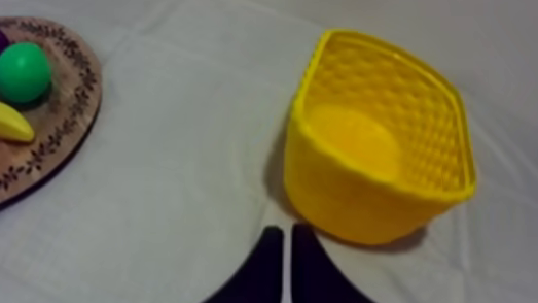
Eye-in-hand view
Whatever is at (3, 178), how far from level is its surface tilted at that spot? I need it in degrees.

7 deg

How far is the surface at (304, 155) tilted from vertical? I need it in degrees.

9 deg

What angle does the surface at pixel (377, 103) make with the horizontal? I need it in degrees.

79 deg

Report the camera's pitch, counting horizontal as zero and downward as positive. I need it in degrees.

46 deg

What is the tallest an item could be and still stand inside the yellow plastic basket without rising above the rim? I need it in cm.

11 centimeters

